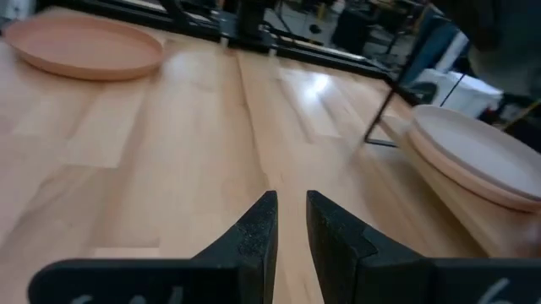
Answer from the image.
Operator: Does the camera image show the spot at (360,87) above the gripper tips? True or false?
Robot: True
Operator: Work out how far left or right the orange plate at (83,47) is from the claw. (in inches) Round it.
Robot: left by 11
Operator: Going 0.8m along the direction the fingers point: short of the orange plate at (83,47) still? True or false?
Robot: False
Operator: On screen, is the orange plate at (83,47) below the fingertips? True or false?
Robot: False
